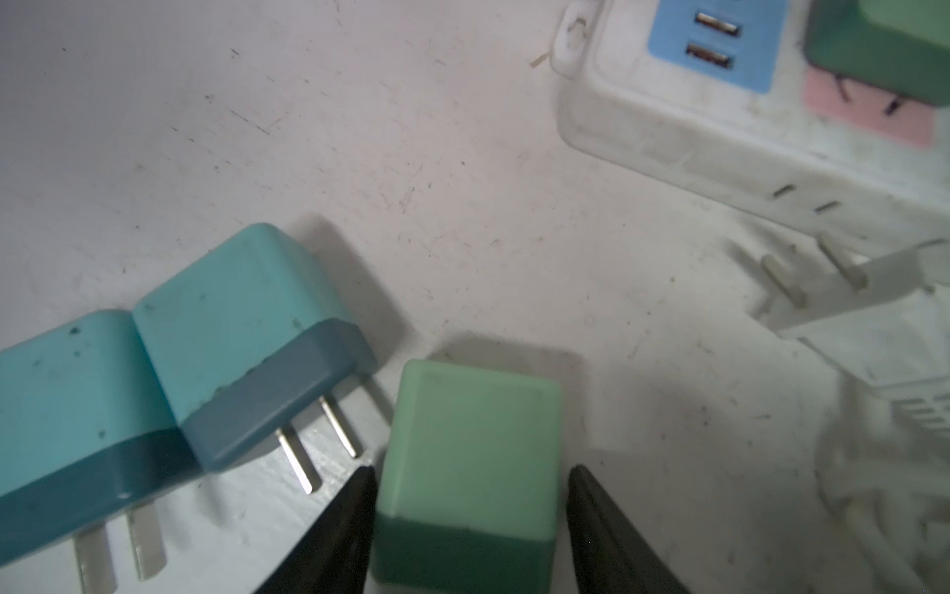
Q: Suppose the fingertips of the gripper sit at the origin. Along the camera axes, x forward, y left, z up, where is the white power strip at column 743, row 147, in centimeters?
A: (-0.6, -7.3, 8.6)
